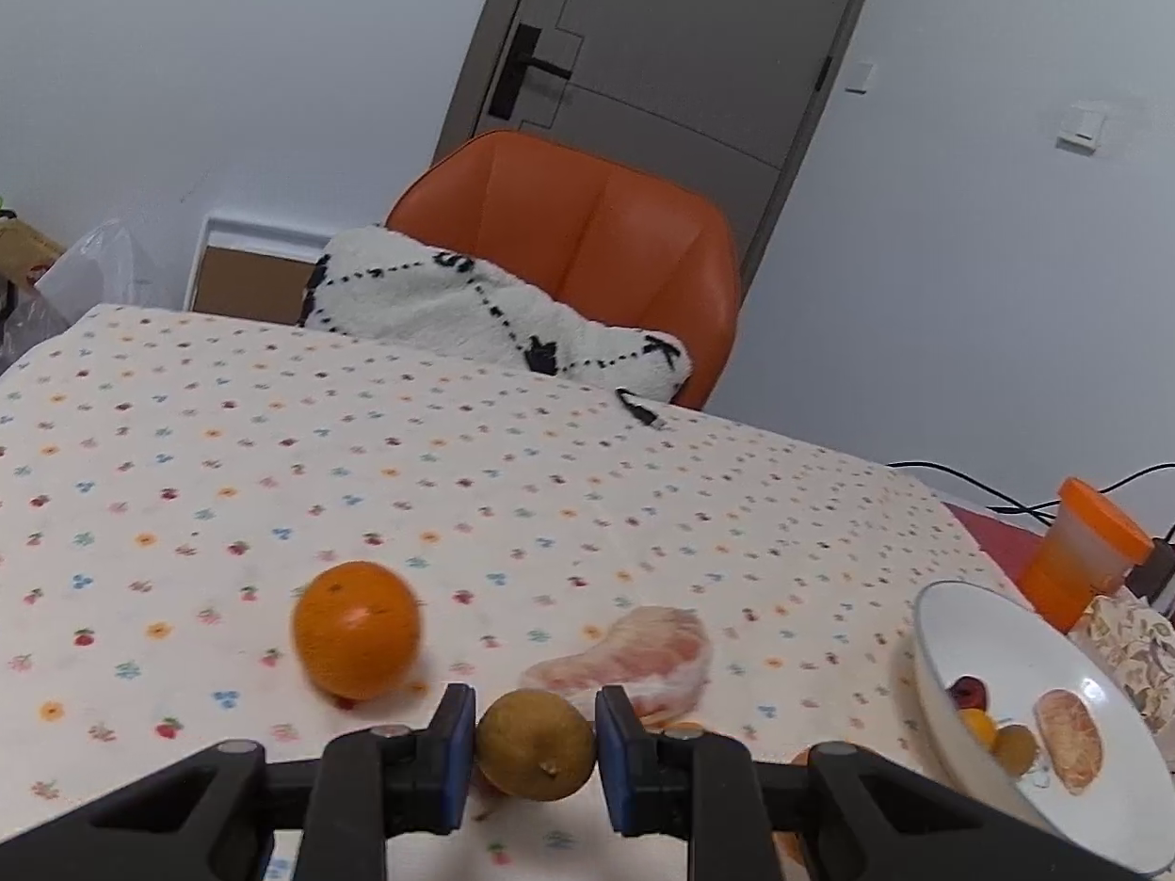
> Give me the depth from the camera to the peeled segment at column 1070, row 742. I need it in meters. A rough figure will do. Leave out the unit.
0.29
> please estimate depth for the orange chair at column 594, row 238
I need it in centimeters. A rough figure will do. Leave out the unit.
88
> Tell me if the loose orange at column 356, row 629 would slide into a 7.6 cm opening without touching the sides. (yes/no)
Yes
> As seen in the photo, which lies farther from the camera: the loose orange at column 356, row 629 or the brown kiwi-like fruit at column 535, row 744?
loose orange
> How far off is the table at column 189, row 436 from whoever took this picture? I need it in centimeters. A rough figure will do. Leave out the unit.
29
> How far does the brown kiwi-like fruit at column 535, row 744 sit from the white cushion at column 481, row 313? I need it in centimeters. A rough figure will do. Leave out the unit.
71
